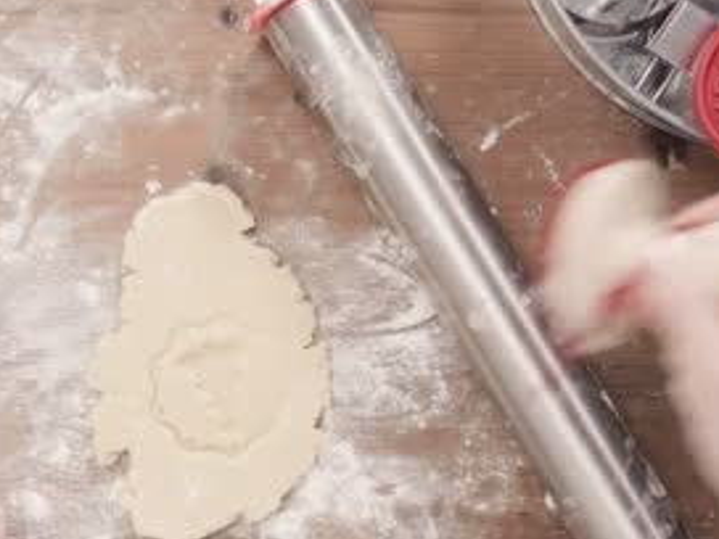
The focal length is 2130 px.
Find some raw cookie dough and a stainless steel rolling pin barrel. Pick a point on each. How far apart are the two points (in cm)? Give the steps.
Raw cookie dough: at (207, 371), depth: about 102.0 cm
Stainless steel rolling pin barrel: at (498, 321), depth: about 99.5 cm
Offset in the image plane: about 13.7 cm
Depth offset = 102.0 - 99.5 = 2.5 cm
Total distance = sqrt(offset in the image plane^2 + depth offset^2) = sqrt(13.7^2 + 2.5^2) = 13.9 cm
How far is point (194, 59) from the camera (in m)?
1.030
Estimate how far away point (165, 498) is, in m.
1.014
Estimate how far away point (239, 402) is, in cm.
101.9
